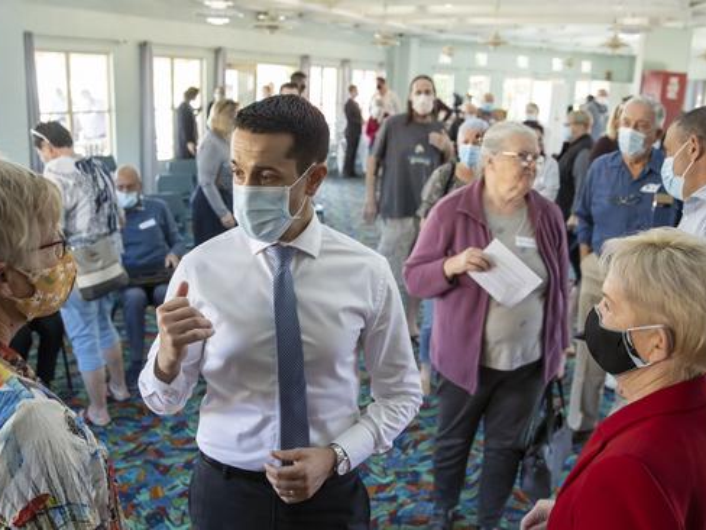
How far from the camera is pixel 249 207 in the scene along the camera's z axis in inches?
61.5

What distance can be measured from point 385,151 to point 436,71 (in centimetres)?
1771

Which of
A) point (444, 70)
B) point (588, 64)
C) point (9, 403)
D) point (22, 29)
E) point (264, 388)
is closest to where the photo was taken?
point (9, 403)

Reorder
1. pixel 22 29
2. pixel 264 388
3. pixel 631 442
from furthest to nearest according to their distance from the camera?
pixel 22 29 > pixel 264 388 > pixel 631 442

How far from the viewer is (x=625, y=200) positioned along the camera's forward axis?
11.4 ft

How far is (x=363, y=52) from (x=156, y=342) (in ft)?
58.2

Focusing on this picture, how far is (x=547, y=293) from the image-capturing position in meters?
2.58

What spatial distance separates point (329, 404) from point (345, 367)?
0.32ft

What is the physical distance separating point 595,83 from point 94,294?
27465mm

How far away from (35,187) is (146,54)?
1002 cm

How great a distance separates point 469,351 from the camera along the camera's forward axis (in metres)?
2.56

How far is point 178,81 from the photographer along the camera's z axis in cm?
1187

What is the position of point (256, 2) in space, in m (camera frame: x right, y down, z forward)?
(-1.50, -4.09, 10.47)

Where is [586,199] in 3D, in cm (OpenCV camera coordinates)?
(129, -36, 377)

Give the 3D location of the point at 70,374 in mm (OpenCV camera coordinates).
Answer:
(-1871, 723, 4410)

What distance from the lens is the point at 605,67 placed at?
1083 inches

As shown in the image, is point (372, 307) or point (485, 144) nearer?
point (372, 307)

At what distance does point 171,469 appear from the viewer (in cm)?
352

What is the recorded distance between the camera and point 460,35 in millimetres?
18999

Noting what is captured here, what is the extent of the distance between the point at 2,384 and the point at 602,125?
1409cm

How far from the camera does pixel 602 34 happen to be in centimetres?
1856

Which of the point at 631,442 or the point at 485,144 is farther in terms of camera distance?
the point at 485,144

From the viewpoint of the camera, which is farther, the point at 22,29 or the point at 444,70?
the point at 444,70
